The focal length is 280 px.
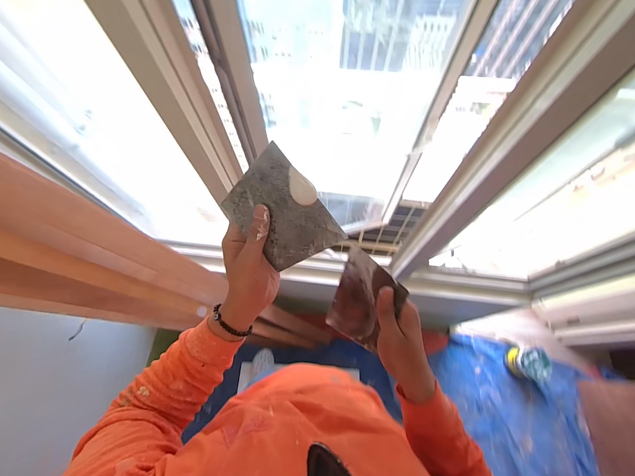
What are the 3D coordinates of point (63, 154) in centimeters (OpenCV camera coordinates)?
(-74.9, -24.5, 83.9)

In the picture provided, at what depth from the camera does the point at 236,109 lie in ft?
1.87

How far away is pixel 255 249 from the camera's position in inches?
13.09

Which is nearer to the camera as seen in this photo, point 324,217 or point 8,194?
point 324,217

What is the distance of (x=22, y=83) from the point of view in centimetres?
73.8

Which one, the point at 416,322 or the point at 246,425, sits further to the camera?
the point at 416,322

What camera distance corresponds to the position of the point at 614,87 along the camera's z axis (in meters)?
0.43

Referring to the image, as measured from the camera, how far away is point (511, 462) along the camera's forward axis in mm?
1615

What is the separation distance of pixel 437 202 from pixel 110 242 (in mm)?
842

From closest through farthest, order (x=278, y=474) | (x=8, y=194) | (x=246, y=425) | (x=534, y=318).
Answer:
1. (x=278, y=474)
2. (x=246, y=425)
3. (x=8, y=194)
4. (x=534, y=318)

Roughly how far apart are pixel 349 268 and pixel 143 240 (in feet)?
2.16

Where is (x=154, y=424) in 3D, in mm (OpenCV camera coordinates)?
(-192, 221, 336)

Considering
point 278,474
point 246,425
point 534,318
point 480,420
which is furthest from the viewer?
point 534,318

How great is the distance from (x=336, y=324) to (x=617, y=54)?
519 mm

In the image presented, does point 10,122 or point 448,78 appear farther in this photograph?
point 10,122

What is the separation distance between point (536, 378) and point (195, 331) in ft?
6.83

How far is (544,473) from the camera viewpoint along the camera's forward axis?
1.60m

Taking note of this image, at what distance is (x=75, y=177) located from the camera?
2.857 ft

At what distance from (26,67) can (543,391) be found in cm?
274.6

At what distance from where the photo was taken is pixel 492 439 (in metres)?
1.69

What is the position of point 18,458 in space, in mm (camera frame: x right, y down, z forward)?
(-814, 602, 777)

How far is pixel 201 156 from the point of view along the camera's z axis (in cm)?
56.8

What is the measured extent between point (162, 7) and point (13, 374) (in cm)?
100.3
